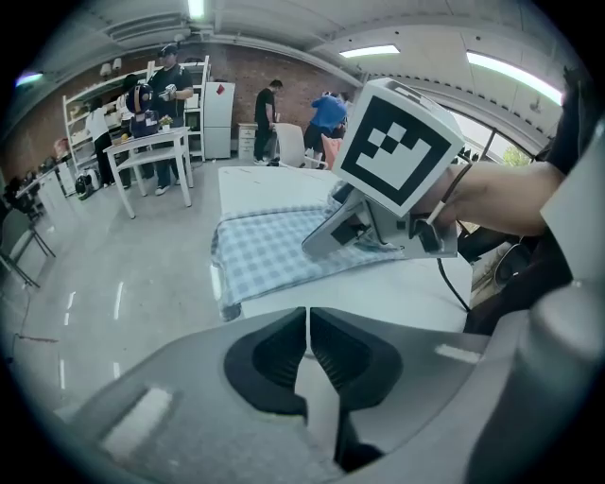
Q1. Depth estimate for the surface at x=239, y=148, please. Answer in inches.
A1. approximately 103.2 in

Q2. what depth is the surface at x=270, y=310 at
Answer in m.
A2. approximately 0.150 m

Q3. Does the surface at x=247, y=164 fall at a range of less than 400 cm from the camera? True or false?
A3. true

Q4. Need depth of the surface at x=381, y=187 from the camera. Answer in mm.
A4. approximately 87 mm

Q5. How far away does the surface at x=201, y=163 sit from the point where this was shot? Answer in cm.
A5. approximately 224.5 cm

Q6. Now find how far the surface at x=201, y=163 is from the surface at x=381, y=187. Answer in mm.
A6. approximately 3323 mm

